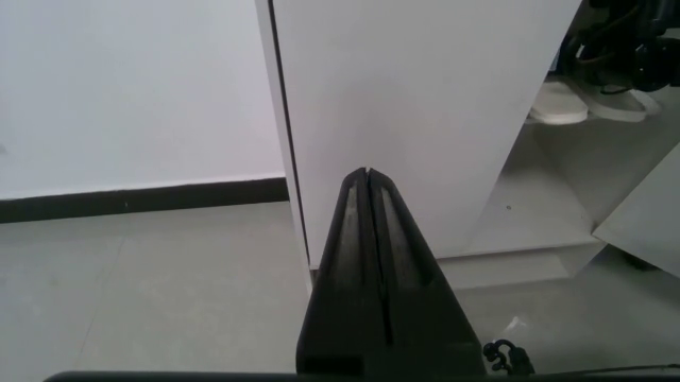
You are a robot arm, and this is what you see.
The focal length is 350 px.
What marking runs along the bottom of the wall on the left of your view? A plain dark band
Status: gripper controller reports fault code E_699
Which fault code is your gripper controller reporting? My gripper controller is reporting fault code E_699.
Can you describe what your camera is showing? My dark, tapered gripper is pointing toward a white cabinet on a pale floor, with an open section on the right holding pale, rounded objects and some dark items on a shelf.
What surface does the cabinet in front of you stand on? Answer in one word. Floor
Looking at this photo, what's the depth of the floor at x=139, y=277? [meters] 0.573 m.
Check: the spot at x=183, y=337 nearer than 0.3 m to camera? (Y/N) N.
